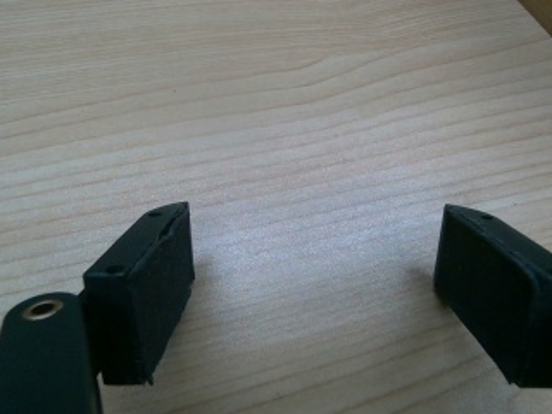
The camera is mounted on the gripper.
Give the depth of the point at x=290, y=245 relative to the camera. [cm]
11.2 centimeters
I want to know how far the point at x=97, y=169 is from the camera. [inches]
4.9 inches
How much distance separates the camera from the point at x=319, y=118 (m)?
0.137 meters
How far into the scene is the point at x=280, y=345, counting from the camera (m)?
0.098 meters
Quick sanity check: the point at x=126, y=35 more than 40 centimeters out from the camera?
No
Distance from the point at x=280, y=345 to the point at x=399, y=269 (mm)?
41 millimeters
